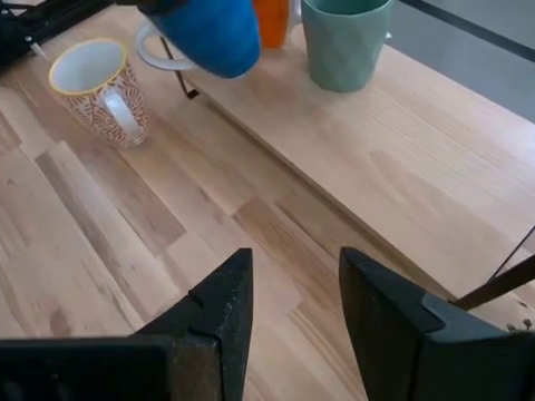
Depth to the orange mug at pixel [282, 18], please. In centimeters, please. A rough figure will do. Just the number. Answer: 41
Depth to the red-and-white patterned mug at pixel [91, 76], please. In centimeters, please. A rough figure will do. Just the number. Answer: 39
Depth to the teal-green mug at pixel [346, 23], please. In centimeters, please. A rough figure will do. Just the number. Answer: 32
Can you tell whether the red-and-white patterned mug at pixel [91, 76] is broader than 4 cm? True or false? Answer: True
